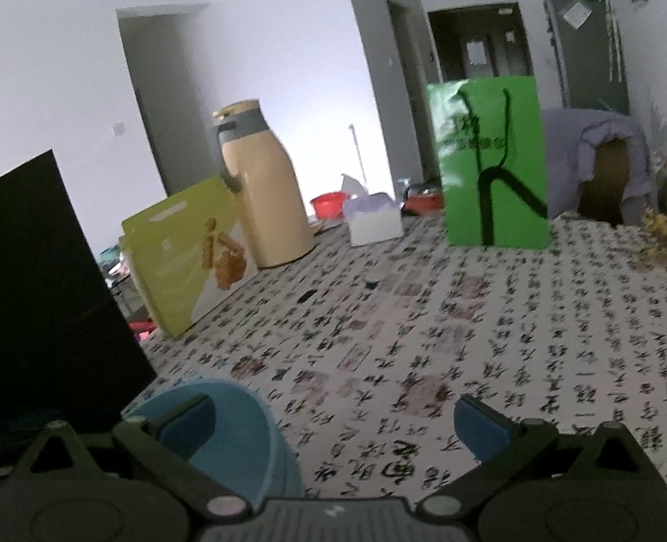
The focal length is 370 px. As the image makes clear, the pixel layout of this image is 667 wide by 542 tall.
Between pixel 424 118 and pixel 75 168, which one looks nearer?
pixel 75 168

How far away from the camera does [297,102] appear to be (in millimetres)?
2993

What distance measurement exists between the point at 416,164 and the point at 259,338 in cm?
336.1

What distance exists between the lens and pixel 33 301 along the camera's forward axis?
308mm

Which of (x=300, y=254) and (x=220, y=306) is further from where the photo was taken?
(x=300, y=254)

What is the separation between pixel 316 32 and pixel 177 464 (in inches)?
126.48

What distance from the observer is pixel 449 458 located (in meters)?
0.256

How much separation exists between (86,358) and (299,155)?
3.146m

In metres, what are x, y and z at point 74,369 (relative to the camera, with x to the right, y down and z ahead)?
(-0.312, 0.109, 0.348)

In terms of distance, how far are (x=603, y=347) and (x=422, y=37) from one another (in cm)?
472.9

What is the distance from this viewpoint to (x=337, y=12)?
240.2 centimetres

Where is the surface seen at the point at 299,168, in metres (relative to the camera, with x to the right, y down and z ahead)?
(-0.320, -0.968, 3.358)

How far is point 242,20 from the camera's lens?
275.5 centimetres

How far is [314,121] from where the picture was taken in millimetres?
3021

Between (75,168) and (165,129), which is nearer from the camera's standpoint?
(75,168)

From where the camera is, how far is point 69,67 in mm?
1858

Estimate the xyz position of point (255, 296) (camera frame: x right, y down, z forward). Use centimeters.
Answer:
(-13.0, 4.1, 60.6)

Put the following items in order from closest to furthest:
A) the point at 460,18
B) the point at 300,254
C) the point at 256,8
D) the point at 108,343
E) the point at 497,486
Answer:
the point at 497,486
the point at 108,343
the point at 300,254
the point at 256,8
the point at 460,18

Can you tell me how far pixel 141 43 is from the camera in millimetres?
3340

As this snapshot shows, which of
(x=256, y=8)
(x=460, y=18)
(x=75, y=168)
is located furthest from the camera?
(x=460, y=18)

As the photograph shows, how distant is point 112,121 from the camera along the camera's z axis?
2.274 meters

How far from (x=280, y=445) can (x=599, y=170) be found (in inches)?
47.90

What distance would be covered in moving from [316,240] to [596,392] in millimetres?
612
